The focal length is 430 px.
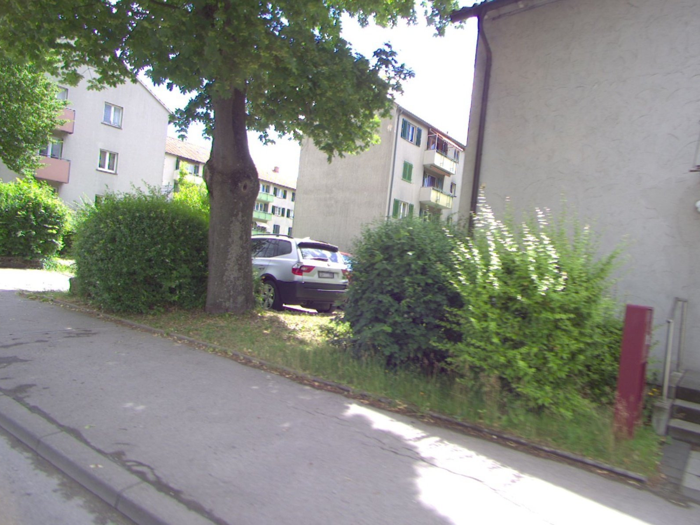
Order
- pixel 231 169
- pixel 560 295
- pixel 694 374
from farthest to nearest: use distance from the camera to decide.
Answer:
pixel 231 169 → pixel 694 374 → pixel 560 295

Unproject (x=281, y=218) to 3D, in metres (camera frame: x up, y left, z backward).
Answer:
(6.70, 10.85, -69.62)

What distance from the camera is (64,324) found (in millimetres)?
6580

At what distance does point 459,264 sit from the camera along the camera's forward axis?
4774 millimetres

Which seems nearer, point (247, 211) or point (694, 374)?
point (694, 374)

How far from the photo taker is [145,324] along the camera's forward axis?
685cm

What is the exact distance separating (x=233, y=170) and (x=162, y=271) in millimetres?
2076

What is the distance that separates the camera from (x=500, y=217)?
7.46 m

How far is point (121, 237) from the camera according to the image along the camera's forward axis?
291 inches

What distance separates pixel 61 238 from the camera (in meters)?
15.8

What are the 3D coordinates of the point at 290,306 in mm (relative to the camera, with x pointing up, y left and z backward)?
(-873, 1214, -9006)

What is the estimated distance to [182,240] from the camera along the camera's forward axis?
7867mm

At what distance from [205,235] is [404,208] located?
82.6 ft

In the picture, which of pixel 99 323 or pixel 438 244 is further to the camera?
pixel 99 323

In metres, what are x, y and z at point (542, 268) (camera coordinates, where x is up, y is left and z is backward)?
(-0.06, -1.90, -4.15)

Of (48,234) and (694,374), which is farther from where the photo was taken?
(48,234)

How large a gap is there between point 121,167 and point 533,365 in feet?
92.9

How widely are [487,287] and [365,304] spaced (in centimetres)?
157

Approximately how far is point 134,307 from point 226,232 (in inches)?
75.6

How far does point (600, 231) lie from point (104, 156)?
91.2ft

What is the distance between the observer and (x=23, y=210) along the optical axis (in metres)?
13.9

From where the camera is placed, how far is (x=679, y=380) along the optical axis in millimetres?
4839

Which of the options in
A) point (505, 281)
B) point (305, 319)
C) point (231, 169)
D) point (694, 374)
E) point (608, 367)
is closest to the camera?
point (505, 281)
